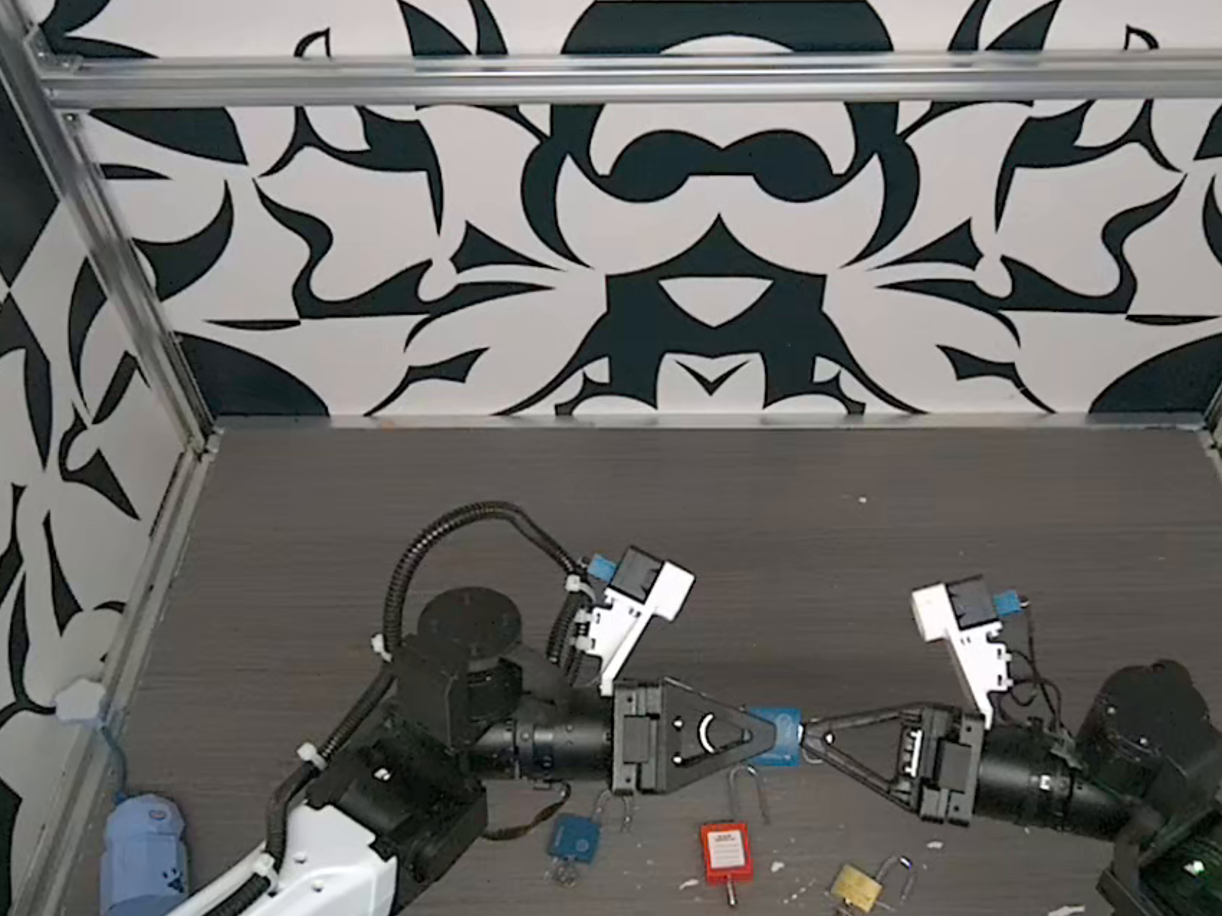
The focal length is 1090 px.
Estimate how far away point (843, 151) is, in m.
1.041
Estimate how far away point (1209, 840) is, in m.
0.606
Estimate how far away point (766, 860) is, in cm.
91.4
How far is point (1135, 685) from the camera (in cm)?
58.6
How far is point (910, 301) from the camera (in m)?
1.174
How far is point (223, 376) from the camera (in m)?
1.236
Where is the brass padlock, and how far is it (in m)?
(861, 889), 0.898 m
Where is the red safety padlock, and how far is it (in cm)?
(726, 850), 89.8 cm
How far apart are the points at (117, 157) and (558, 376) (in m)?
0.482
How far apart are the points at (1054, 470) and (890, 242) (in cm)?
35.0
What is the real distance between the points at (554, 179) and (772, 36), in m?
0.246
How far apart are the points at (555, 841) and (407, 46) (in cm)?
69.6
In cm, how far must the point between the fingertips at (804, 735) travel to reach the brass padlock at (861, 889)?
28.6
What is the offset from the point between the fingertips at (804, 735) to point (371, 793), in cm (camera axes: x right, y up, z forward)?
-24.5, -1.5, -9.1
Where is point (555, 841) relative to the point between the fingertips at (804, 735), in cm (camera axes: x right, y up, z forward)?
-17.8, -13.1, 23.4
